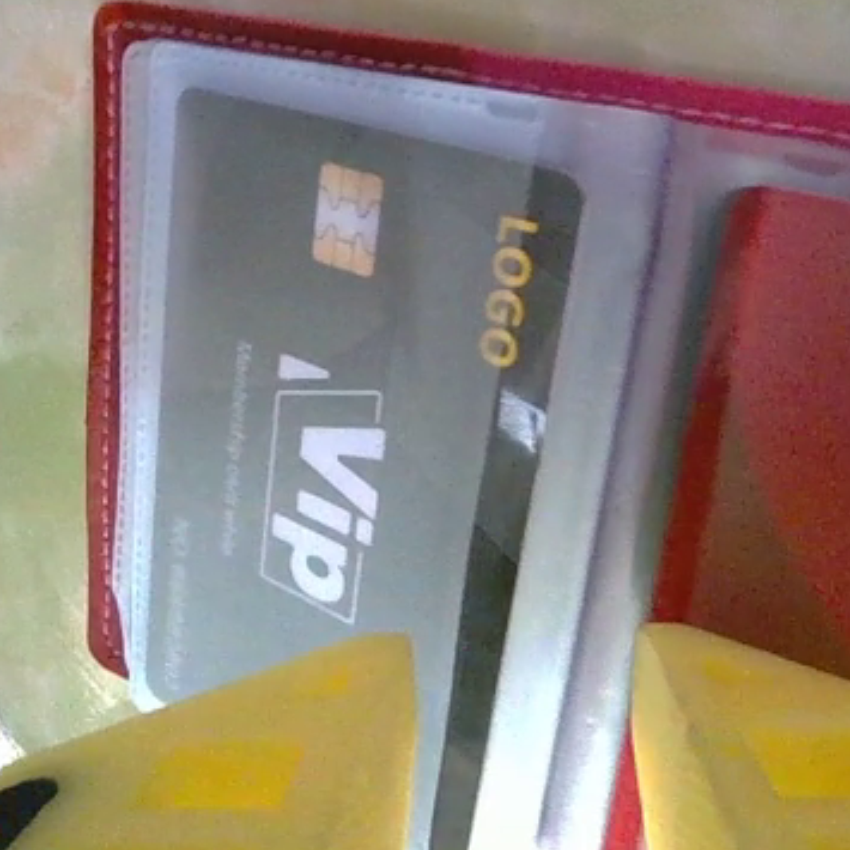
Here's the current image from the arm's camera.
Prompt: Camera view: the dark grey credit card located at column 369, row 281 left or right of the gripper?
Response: Left.

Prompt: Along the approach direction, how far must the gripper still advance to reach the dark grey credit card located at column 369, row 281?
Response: About 2.9 cm.

